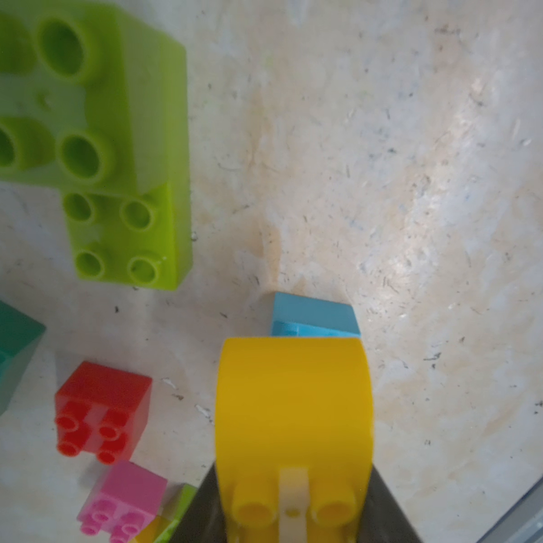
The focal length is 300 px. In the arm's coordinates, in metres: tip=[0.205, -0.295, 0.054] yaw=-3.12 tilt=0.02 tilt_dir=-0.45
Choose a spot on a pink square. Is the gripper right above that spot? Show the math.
Pink square: pixel (123, 498)
Spot straight below the gripper: (285, 364)
Error right in the image ≈ -0.084 m
Error up in the image ≈ -0.072 m
Image right, in the arm's axes = (cos(yaw), sin(yaw)) = (cos(-3.12), sin(-3.12)) = (-1.000, -0.022)
Image up, in the arm's axes = (-sin(yaw), cos(yaw)) = (0.022, -1.000)
Move = error right · image right + error up · image up = -0.084 · (-1.000, -0.022) + (-0.072) · (0.022, -1.000) = (0.082, 0.074) m
Goal = tip + move = (0.205, -0.295) + (0.082, 0.074) = (0.287, -0.221) m
Length of the move = √(0.082² + 0.074²) = 0.110 m
Lined up (within 0.02 m)? 0.110 ≥ 0.02, so no
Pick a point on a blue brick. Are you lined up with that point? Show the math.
Blue brick: pixel (314, 314)
Spot straight below the gripper: (285, 364)
Error right in the image ≈ 0.011 m
Error up in the image ≈ 0.030 m
Image right, in the arm's axes = (cos(yaw), sin(yaw)) = (cos(-3.12), sin(-3.12)) = (-1.000, -0.022)
Image up, in the arm's axes = (-sin(yaw), cos(yaw)) = (0.022, -1.000)
Move = error right · image right + error up · image up = 0.011 · (-1.000, -0.022) + 0.030 · (0.022, -1.000) = (-0.010, -0.030) m
Goal = tip + move = (0.205, -0.295) + (-0.010, -0.030) = (0.195, -0.325) m
Length of the move = √((-0.010)² + (-0.030)²) = 0.032 m
Lined up (within 0.02 m)? 0.032 ≥ 0.02, so no
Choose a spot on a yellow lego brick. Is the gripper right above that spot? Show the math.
Yellow lego brick: pixel (293, 414)
Spot straight below the gripper: (285, 364)
Error right in the image ≈ 0.002 m
Error up in the image ≈ 0.036 m, after correcting for the viewing angle (in raw pixels, the point is below the landing spot)
Image right, in the arm's axes = (cos(yaw), sin(yaw)) = (cos(-3.12), sin(-3.12)) = (-1.000, -0.022)
Image up, in the arm's axes = (-sin(yaw), cos(yaw)) = (0.022, -1.000)
Move = error right · image right + error up · image up = 0.002 · (-1.000, -0.022) + 0.036 · (0.022, -1.000) = (-0.001, -0.036) m
Goal = tip + move = (0.205, -0.295) + (-0.001, -0.036) = (0.204, -0.331) m
Length of the move = √((-0.001)² + (-0.036)²) = 0.036 m
Lined up (within 0.02 m)? 0.036 ≥ 0.02, so no
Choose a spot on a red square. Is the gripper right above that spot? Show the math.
Red square: pixel (102, 404)
Spot straight below the gripper: (285, 364)
Error right in the image ≈ -0.074 m
Error up in the image ≈ -0.006 m
Image right, in the arm's axes = (cos(yaw), sin(yaw)) = (cos(-3.12), sin(-3.12)) = (-1.000, -0.022)
Image up, in the arm's axes = (-sin(yaw), cos(yaw)) = (0.022, -1.000)
Move = error right · image right + error up · image up = -0.074 · (-1.000, -0.022) + (-0.006) · (0.022, -1.000) = (0.074, 0.008) m
Goal = tip + move = (0.205, -0.295) + (0.074, 0.008) = (0.279, -0.287) m
Length of the move = √(0.074² + 0.008²) = 0.074 m
Lined up (within 0.02 m)? 0.074 ≥ 0.02, so no
